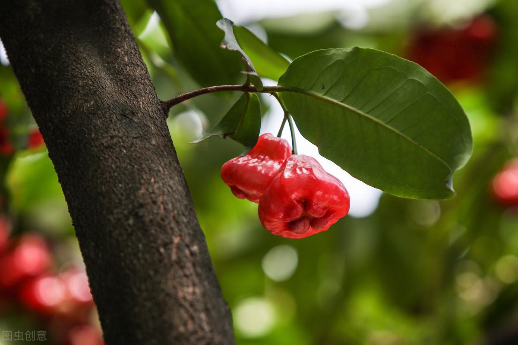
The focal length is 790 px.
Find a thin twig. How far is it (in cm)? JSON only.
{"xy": [208, 91], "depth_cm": 42.0}
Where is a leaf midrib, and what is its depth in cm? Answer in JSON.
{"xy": [355, 111], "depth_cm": 44.1}
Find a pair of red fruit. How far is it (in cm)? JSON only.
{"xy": [286, 189], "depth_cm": 43.7}
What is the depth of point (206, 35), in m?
0.583
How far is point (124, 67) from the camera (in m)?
0.406
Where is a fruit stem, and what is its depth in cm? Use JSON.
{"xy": [289, 122], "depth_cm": 45.8}
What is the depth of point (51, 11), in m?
0.417
